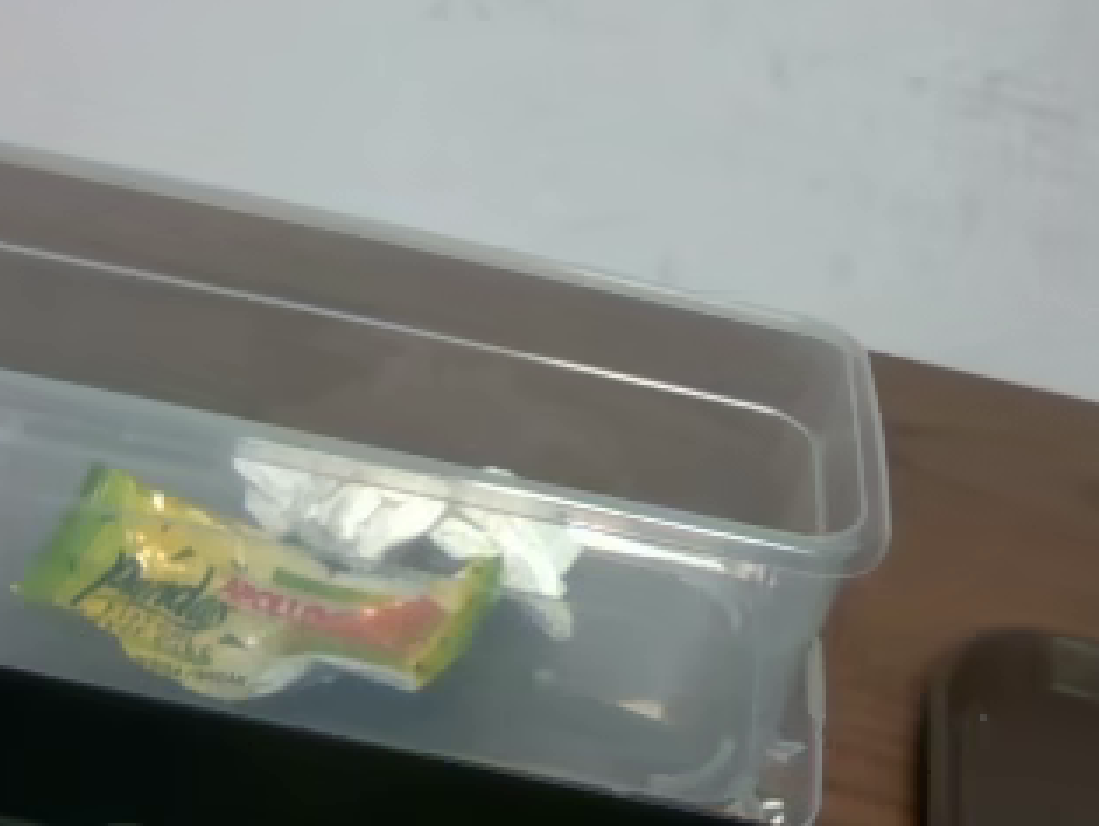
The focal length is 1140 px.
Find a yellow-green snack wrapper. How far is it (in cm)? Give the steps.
Position in the image: (218, 603)
Opposite edges: (41, 553), (463, 652)
Size in the image = sqrt((463 - 41)^2 + (652 - 553)^2) = 433 px
True size: about 10.4 cm
Depth = focal length * true size / size in the image = 1140 * 10.4 / 433 = 27.4 cm
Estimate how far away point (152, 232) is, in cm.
35.5
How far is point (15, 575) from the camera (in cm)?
28.2
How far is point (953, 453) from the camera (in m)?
0.53
